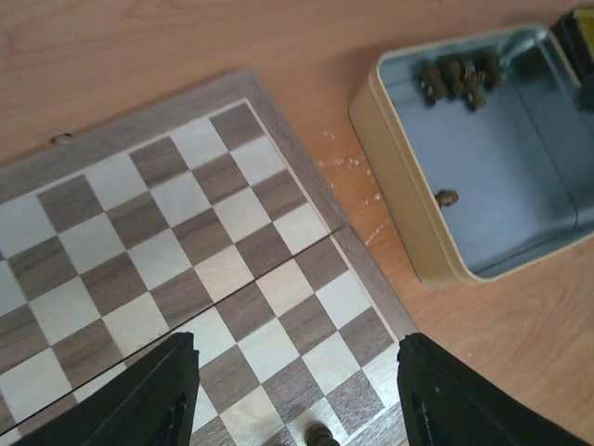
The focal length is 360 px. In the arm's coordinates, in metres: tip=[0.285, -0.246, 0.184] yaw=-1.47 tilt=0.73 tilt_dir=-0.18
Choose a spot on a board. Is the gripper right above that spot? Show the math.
Board: pixel (187, 216)
Where the gripper would land: (244, 336)
Offset right in the picture: about -0.040 m
Offset up in the picture: about 0.077 m
Picture right, in the arm's axes = (cos(yaw), sin(yaw)) = (cos(-1.47), sin(-1.47)) = (0.101, -0.995)
Picture up, in the arm's axes = (-sin(yaw), cos(yaw)) = (0.995, 0.101)
Move = offset right * picture right + offset up * picture up = -0.040 * (0.101, -0.995) + 0.077 * (0.995, 0.101) = (0.073, 0.048) m
New position = tip + move = (0.285, -0.246) + (0.073, 0.048) = (0.358, -0.198) m
Distance to move = sqrt(0.073^2 + 0.048^2) = 0.087 m
Lined up (within 0.02 m)? 0.087 >= 0.02, so no
